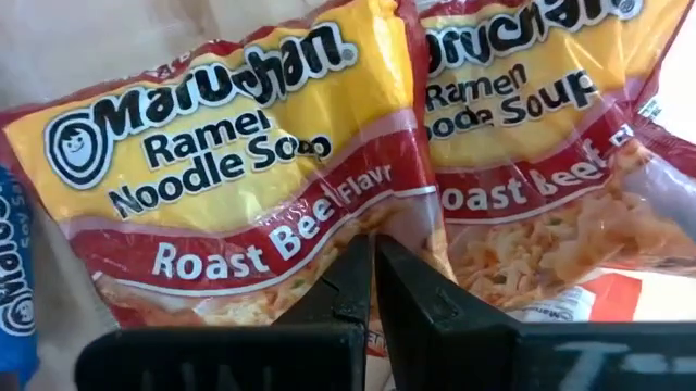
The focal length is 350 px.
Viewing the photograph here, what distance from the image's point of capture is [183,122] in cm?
9.9

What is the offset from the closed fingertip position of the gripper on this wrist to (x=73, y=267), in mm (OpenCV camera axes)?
(-116, 10, 27)

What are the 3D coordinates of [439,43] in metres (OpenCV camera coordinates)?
(0.026, -0.042, 0.100)

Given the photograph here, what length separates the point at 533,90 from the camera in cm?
9.3

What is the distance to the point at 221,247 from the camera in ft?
0.331

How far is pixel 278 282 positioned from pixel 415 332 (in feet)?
0.156

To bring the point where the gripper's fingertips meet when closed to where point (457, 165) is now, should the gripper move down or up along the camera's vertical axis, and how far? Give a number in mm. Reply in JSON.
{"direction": "up", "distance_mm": 27}

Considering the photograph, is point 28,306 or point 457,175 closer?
point 457,175

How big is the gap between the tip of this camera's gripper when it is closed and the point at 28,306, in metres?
0.129

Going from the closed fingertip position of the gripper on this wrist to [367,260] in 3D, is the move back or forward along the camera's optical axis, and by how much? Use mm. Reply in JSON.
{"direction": "back", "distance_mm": 21}

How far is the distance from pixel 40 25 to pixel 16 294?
0.097m

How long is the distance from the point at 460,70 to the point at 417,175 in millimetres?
32

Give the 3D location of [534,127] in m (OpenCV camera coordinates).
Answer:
(0.050, -0.018, 0.095)

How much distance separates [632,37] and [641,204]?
42 mm

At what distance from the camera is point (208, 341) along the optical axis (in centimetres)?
3.5

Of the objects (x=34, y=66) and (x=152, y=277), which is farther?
(x=34, y=66)

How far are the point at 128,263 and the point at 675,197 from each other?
146mm

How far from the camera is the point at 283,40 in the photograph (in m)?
0.097

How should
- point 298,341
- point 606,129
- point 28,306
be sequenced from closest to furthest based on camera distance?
point 298,341
point 606,129
point 28,306

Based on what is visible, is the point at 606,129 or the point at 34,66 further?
the point at 34,66

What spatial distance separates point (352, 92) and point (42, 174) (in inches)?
3.52

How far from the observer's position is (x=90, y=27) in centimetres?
13.1

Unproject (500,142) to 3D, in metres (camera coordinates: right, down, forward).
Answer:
(0.043, -0.014, 0.099)

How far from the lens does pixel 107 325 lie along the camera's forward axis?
141 millimetres

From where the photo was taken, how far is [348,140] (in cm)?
9.9

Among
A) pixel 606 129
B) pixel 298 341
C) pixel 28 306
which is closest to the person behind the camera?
pixel 298 341

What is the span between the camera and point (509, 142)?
0.322 ft
